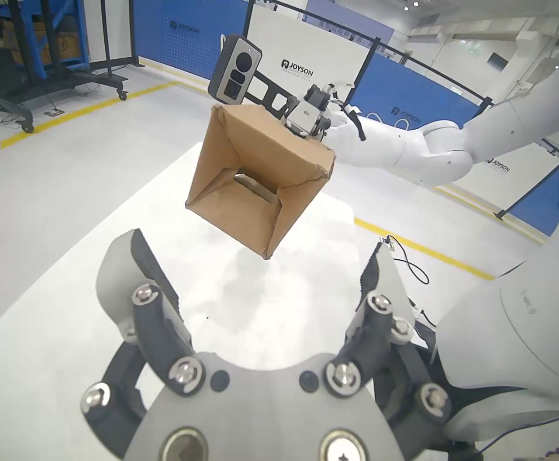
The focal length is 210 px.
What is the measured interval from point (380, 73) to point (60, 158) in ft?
9.813

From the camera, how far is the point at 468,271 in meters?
1.754

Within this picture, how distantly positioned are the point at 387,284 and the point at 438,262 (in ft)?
7.040

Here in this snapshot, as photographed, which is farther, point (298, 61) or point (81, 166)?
point (298, 61)

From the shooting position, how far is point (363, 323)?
0.074 metres

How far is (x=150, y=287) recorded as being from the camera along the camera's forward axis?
77 millimetres

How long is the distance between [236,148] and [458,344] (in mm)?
545

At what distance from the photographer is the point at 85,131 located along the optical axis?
4.951 feet

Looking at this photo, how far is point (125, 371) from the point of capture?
2.71 inches

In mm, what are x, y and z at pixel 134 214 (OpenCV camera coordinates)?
(-284, -43, 440)

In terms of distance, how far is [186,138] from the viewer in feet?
6.016

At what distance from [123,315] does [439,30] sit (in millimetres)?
6167

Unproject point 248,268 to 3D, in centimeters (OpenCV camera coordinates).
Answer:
(-3.9, 7.3, 44.5)

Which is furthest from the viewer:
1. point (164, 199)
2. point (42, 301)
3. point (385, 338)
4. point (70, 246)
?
point (70, 246)

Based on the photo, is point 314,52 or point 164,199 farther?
point 314,52

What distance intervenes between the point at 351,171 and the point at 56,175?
2590 mm

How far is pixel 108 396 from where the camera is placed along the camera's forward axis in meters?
0.059

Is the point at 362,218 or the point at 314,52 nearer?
the point at 362,218

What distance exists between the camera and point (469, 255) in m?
1.915

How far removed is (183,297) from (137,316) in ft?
1.059

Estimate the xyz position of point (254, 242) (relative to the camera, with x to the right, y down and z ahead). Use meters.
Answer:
(-0.010, 0.006, 0.161)

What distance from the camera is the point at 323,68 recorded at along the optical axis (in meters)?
2.273

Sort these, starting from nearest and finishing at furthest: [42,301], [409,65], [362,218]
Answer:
[42,301], [362,218], [409,65]
